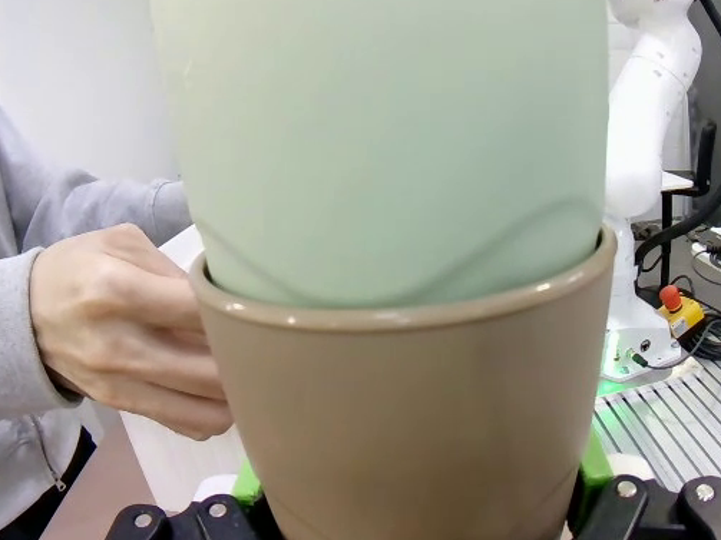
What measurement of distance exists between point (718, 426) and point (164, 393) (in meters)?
0.76

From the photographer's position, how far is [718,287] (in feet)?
3.03

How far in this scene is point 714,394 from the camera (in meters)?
0.69

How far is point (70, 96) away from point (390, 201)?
2.49m

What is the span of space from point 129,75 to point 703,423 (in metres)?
3.05

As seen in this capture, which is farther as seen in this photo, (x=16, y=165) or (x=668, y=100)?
(x=668, y=100)

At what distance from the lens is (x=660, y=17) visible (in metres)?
0.63

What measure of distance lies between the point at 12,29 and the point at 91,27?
2.324 ft

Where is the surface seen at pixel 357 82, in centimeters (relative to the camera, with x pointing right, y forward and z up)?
(0.0, 5.8, 2.2)

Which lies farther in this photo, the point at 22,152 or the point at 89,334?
the point at 22,152

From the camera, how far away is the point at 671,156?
3217mm

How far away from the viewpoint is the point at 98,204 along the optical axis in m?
0.58

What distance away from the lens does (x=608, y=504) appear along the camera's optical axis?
0.08 meters

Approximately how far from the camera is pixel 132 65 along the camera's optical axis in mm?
2695

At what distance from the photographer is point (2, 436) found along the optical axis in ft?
1.50

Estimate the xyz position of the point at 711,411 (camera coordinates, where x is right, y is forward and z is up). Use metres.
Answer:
(0.542, 0.657, -0.222)

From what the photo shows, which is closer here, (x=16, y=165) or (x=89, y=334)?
(x=89, y=334)

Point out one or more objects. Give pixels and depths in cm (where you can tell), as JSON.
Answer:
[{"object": "brown cup", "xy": [409, 440]}, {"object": "mint cup", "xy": [380, 96], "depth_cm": 5.8}]
